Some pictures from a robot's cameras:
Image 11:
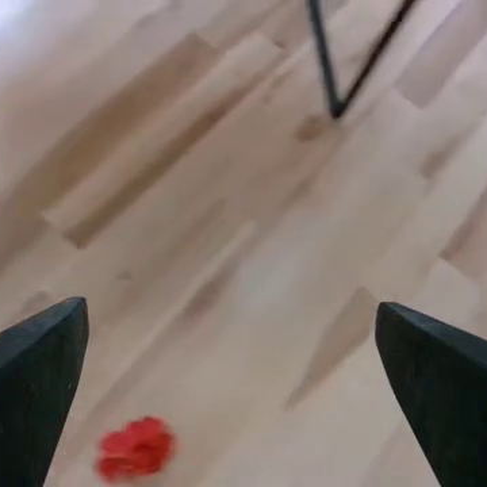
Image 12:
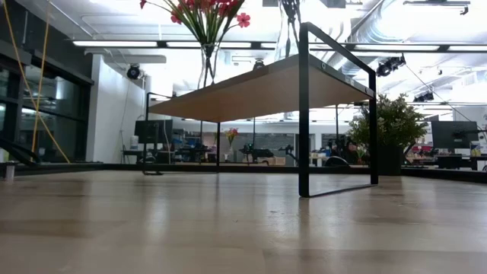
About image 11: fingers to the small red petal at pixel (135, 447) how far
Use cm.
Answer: I'd put it at 23 cm.
